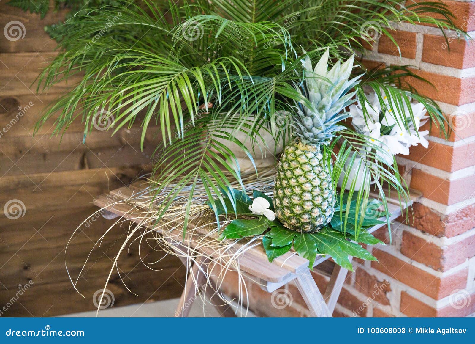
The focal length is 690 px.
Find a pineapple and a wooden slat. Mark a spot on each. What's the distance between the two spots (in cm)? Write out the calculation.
Pineapple: pixel (308, 144), depth ≈ 118.1 cm
Wooden slat: pixel (244, 260), depth ≈ 117.3 cm
Difference in the image plane ≈ 22.7 cm
Depth difference = 118.1 - 117.3 = 0.8 cm
Distance = √(difference in the image plane² + depth difference²) = √(22.7² + 0.8²) = 22.7 cm
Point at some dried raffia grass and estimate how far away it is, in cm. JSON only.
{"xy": [185, 247], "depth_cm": 122.3}
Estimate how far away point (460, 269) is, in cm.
141.5
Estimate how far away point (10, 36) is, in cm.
156.1
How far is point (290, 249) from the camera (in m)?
1.197
